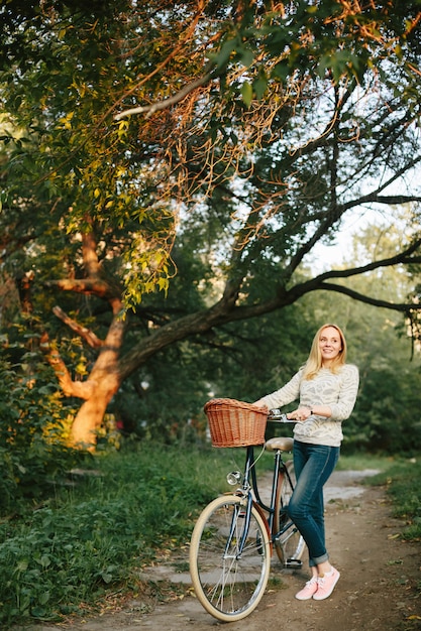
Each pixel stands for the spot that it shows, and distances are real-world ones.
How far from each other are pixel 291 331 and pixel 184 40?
1193 centimetres

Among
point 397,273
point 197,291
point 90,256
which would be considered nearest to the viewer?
point 90,256

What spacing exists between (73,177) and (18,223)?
7.71 metres

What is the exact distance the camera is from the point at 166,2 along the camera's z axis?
18.0ft

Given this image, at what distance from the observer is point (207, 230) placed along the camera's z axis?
45.7 feet

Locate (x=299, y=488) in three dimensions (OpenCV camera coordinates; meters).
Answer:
(0.62, 1.21, 4.71)

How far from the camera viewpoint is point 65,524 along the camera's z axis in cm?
556

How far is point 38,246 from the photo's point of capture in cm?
1357

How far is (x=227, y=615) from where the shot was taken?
4.29 m

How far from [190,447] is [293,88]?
33.2 ft

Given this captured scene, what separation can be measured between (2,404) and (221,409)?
3400 millimetres

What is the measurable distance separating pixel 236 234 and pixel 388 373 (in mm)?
19878

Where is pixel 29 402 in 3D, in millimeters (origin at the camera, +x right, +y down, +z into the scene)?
(-1969, 951, 7359)

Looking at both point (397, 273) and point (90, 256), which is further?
point (397, 273)

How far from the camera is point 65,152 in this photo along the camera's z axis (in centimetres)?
517

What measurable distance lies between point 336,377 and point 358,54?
220 centimetres

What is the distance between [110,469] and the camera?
9.70 meters

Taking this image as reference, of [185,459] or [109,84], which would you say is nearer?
[109,84]

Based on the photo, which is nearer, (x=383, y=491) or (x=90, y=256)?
(x=383, y=491)

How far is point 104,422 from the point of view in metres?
14.3

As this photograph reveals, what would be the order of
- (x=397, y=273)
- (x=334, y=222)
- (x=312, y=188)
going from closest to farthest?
1. (x=312, y=188)
2. (x=334, y=222)
3. (x=397, y=273)

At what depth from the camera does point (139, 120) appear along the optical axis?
5.48 metres

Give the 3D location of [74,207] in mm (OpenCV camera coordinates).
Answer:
(-1290, -1027, 6395)
